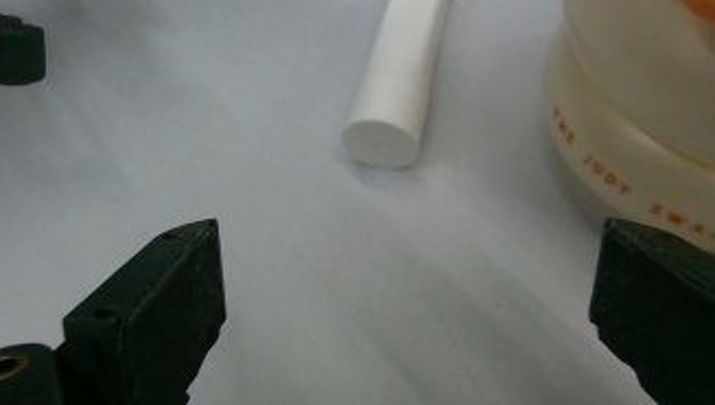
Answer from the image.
What distance is the point at (x=322, y=213) from the camera at in centimeters? Answer: Approximately 15.6 cm
Depth of the point at (x=256, y=274) from the viewer in centimeters? Answer: Approximately 14.9 cm
Of the cup located at (x=689, y=114) and the tube located at (x=403, y=58), which one is farther from the camera? Answer: The tube
